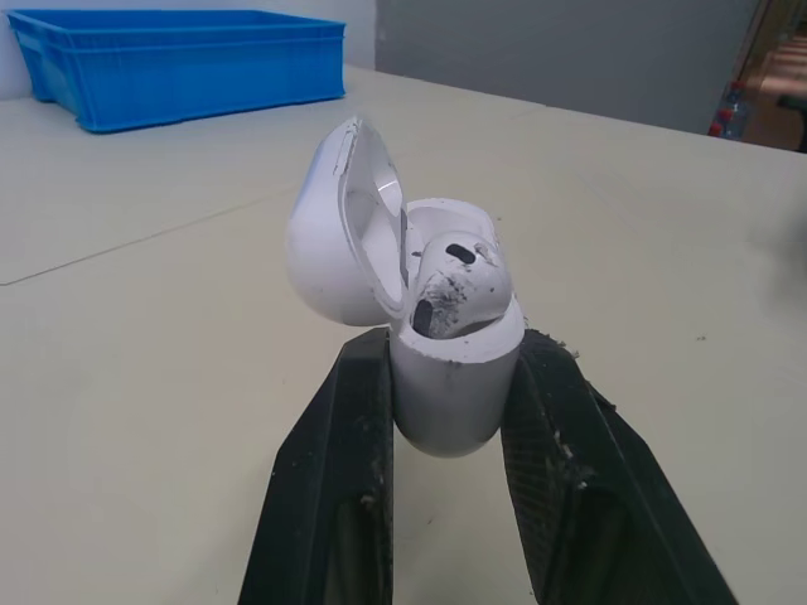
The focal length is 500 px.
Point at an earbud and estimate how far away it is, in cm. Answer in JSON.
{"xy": [463, 286], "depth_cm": 6.9}
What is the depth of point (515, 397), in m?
0.074
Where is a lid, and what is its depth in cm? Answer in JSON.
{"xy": [346, 232], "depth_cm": 6.5}
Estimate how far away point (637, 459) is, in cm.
6.3
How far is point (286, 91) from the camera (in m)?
0.529
